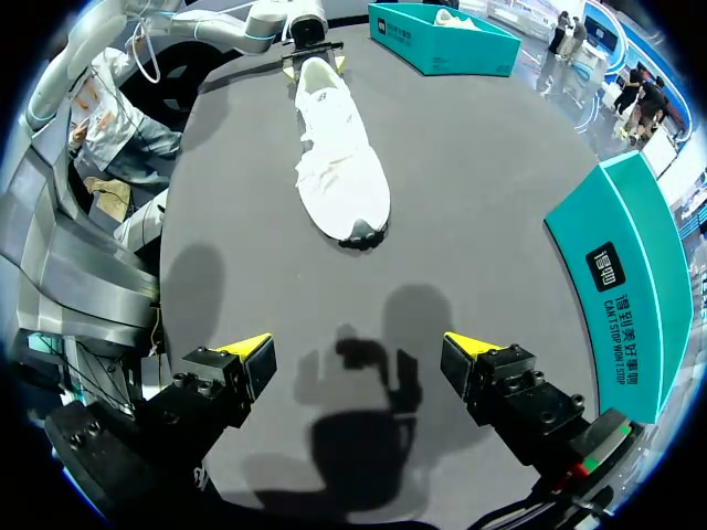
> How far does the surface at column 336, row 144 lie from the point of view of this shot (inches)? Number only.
9.5
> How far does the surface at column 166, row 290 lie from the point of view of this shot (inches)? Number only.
11.1
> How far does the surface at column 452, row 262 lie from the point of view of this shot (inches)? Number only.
10.3
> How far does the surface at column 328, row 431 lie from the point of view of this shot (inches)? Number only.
8.1
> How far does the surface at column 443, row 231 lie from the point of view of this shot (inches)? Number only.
10.9
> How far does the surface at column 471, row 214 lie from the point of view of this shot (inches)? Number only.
11.1
